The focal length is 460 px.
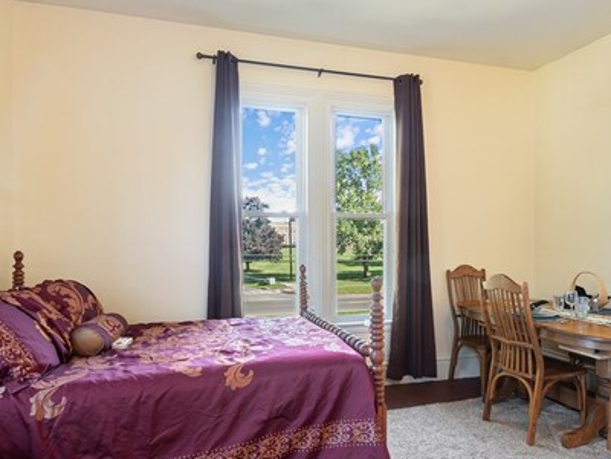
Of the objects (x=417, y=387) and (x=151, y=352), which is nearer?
(x=151, y=352)

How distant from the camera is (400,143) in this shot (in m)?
3.94

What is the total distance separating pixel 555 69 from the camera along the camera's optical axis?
424cm

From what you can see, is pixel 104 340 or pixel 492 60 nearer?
pixel 104 340

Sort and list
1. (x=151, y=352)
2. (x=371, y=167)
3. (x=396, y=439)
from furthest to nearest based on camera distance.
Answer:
1. (x=371, y=167)
2. (x=396, y=439)
3. (x=151, y=352)

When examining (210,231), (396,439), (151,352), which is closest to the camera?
(151,352)

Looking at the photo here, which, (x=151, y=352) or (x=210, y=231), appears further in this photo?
(x=210, y=231)

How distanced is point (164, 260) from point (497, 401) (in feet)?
9.10

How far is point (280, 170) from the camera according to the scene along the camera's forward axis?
3.90 meters

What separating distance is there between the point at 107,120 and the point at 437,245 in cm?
286

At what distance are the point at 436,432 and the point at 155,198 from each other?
2.55 m

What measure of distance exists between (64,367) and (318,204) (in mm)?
2363

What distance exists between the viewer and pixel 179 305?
11.4ft

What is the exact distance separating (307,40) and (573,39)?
84.9 inches

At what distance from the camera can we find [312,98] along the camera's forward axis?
389 centimetres

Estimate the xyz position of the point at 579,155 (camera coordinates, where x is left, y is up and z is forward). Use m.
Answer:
(-2.35, 0.63, 3.95)

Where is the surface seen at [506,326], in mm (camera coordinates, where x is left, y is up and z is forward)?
(-1313, -636, 2973)

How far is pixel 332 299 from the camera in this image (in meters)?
3.94

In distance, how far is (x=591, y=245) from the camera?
12.5 ft

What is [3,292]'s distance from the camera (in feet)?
7.43

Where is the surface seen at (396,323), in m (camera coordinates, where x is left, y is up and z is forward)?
(-0.77, -0.80, 3.87)

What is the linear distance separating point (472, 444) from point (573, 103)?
9.88ft

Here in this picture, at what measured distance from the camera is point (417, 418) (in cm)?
319
